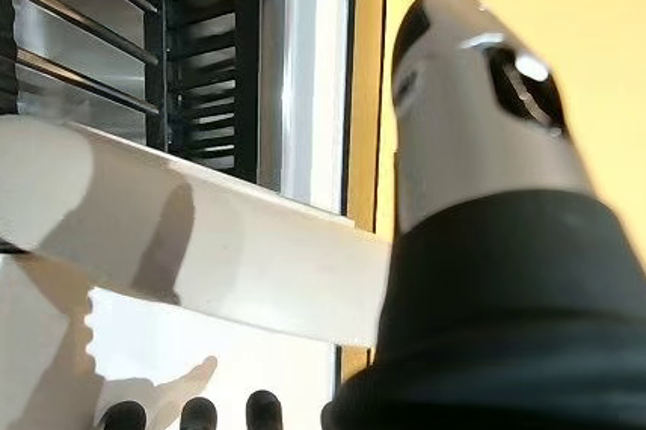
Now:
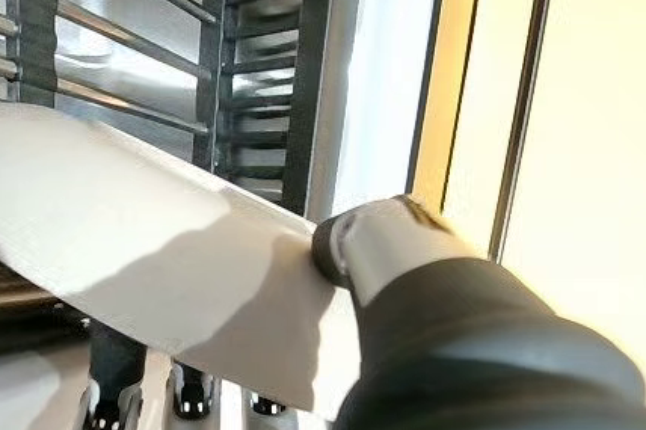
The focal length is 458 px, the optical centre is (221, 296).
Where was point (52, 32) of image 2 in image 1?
[9, 8]
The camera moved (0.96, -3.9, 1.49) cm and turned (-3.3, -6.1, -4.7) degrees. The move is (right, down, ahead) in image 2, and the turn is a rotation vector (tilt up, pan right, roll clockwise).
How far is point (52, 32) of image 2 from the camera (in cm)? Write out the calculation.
Same point in image 1: (9, 8)
Lens distortion: small
Corrected for the turn = (9, 8) rotated by (3.3, 6.1, 4.7) degrees = (83, -32)
Parallax in y = -32 - 32 = -64 px
Pixels from centre = -32 - 296 = -328 px
Depth = (focal length * move down - pixels from centre * move ahead) / parallax = (458 * (-3.9) - (-328) * 1.49) / (-64) = (-1786.2 - (-488.72)) / (-64) = -1297.48 / (-64) = 20.3 cm
